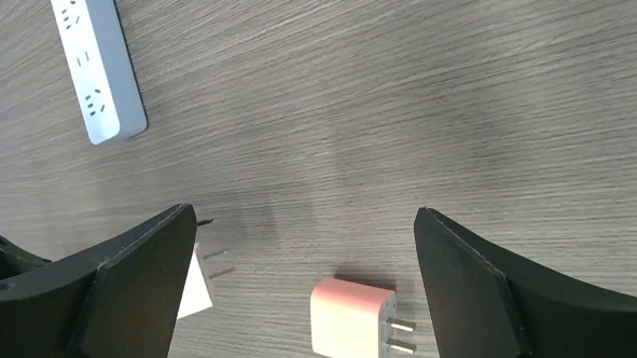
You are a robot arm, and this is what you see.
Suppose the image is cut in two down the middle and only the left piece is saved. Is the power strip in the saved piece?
yes

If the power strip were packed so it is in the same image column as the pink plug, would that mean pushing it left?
no

